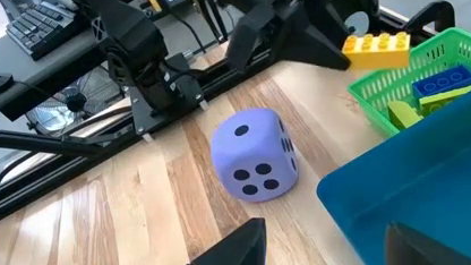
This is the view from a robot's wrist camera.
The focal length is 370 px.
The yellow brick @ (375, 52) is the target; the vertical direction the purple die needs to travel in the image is up.
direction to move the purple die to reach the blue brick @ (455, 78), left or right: right
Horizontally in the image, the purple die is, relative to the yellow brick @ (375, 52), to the left.
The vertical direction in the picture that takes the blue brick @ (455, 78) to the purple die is down.
